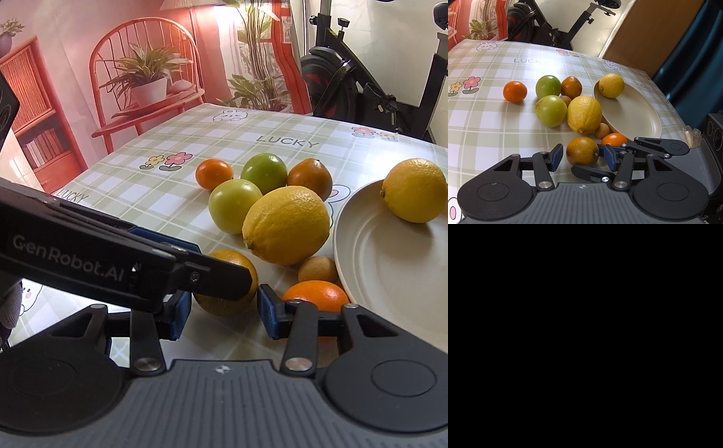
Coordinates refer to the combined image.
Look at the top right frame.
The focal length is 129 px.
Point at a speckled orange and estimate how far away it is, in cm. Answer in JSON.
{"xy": [582, 152], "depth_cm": 14.0}
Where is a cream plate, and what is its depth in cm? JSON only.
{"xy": [637, 117], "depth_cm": 29.9}
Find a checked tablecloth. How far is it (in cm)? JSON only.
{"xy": [499, 120], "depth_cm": 16.5}
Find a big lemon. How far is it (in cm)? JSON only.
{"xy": [584, 114], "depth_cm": 17.5}
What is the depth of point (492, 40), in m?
0.684
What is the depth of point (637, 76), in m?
0.519
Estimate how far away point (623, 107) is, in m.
0.301
